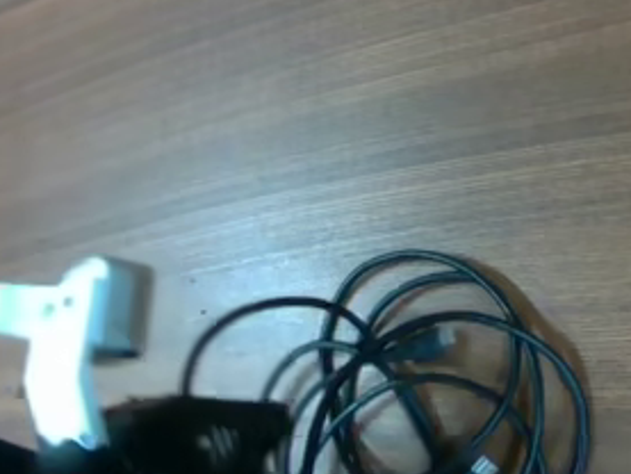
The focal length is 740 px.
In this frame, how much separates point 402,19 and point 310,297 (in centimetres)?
19.4

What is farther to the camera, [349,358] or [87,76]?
[87,76]

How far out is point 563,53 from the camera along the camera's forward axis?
42.4cm

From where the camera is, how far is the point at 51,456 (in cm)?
29.3

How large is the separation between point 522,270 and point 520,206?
0.124 feet

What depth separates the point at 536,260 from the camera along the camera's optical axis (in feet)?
1.334

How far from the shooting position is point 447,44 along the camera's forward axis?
470mm

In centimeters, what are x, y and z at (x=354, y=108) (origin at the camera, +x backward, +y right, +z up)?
(-50.1, 2.8, 8.6)

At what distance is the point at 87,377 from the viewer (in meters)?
0.313

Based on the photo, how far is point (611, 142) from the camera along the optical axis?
1.301ft

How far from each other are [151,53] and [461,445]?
15.80 inches

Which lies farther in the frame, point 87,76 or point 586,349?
point 87,76

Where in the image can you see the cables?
(436, 420)

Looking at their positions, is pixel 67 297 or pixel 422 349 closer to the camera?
pixel 67 297

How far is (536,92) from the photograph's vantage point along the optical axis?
16.86 inches

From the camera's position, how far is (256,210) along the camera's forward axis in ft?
1.736

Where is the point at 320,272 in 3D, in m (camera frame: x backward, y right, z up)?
(-0.488, 0.005, -0.023)
